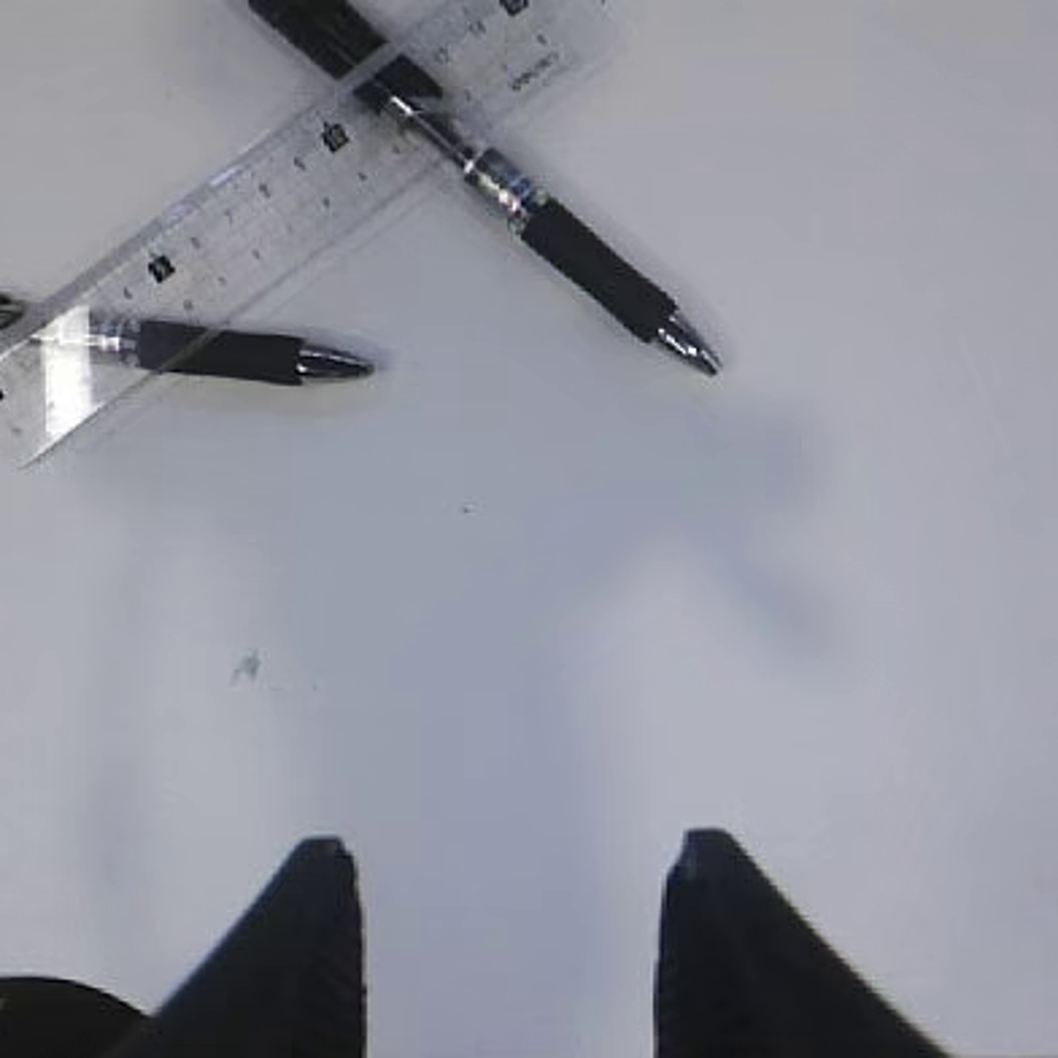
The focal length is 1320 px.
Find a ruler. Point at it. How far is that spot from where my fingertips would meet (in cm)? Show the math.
Where the fingertips would meet: at (500, 875), depth ≈ 12.1 cm
Ruler: at (228, 244), depth ≈ 30.4 cm
Forward = object depth - fingertip depth = 30.4 - 12.1 = 18.3 cm
Right of the fingertips ≈ -6.4 cm
Down from the fingertips ≈ -10.7 cm
Straight-line distance = √(forward² + right² + down²) = √(18.3² + (-6.4)² + (-10.7)²) = 22.1 cm
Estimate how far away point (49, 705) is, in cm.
32.2
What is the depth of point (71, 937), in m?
0.322
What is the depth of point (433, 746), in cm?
31.0
